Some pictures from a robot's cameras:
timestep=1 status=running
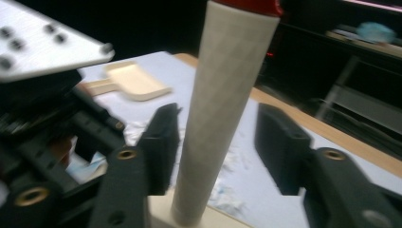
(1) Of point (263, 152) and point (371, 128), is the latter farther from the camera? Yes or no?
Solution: yes
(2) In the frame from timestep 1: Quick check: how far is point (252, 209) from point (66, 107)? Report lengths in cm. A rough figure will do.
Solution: I'd say 25 cm.
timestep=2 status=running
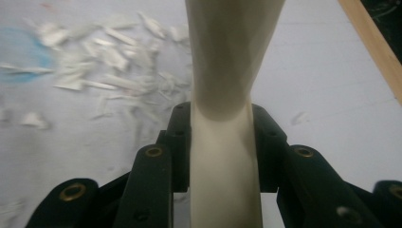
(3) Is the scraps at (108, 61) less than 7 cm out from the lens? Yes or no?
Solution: no
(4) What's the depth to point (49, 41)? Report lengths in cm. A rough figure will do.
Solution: It's roughly 16 cm from the lens.
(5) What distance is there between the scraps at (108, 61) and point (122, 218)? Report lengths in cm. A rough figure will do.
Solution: My estimate is 14 cm.
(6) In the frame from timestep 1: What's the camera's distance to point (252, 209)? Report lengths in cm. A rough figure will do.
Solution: It's roughly 28 cm from the lens.
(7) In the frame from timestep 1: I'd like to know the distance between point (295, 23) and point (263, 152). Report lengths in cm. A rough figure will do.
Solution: Looks like 162 cm.
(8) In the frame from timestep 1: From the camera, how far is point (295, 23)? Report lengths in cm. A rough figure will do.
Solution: Maybe 143 cm.
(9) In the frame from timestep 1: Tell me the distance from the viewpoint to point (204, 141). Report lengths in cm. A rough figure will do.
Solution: The depth is 9 cm.
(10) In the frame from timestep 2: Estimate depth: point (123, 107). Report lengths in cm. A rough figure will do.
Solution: I'd estimate 15 cm.
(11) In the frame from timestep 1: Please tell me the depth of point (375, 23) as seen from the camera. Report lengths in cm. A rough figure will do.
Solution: The camera is 104 cm from point (375, 23).
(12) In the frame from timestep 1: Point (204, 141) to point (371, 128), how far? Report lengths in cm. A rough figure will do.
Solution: It comes to 186 cm.
